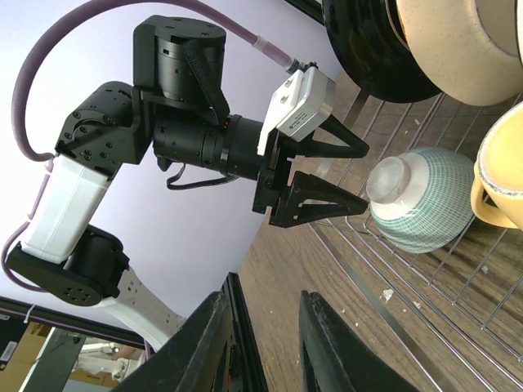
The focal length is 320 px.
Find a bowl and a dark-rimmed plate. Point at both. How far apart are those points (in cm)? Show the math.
Bowl: at (421, 201), depth ≈ 28.0 cm
Dark-rimmed plate: at (368, 41), depth ≈ 29.3 cm
Gap across the image ≈ 15.4 cm
Depth gap = 29.3 − 28.0 = 1.3 cm
Distance = √(gap across the image² + depth gap²) = √(15.4² + 1.3²) = 15.5 cm
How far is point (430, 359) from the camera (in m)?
0.286
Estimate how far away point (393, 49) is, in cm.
29.8
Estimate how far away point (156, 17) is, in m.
0.246
